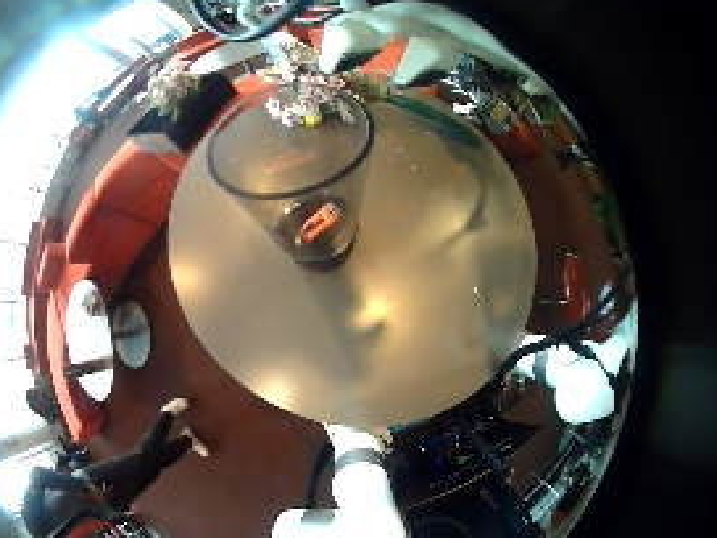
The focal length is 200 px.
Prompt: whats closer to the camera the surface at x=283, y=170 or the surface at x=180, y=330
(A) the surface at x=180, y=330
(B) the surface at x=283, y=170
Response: (B)

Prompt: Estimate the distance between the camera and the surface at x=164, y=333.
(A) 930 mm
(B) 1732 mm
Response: (A)

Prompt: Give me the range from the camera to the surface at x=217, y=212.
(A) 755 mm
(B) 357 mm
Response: (B)

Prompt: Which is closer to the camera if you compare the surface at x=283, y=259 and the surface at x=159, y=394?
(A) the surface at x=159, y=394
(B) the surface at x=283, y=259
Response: (B)

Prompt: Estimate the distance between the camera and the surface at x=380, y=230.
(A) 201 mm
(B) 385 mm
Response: (B)

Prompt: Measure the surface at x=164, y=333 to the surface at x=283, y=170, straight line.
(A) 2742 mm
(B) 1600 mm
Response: (B)

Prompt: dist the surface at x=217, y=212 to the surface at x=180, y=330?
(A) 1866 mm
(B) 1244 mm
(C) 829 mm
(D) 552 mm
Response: (B)

